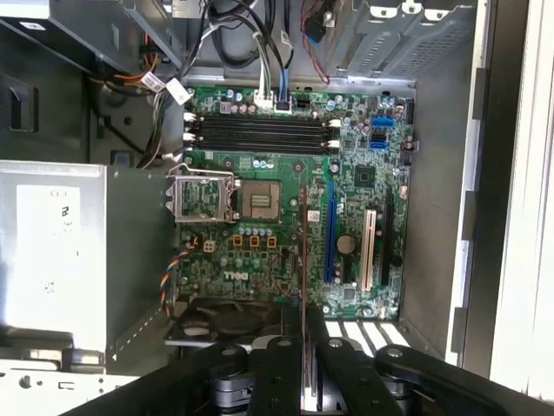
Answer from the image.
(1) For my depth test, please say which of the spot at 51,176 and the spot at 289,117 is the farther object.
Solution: the spot at 289,117
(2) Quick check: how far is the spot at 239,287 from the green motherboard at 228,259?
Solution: approx. 3.4 centimetres
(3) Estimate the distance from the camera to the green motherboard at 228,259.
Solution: approx. 37.6 centimetres
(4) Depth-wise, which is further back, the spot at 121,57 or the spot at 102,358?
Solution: the spot at 121,57
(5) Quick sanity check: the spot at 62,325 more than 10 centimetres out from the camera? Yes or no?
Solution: yes
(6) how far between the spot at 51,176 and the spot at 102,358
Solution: approx. 13.1 centimetres
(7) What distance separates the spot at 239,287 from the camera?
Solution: approx. 37.9 centimetres
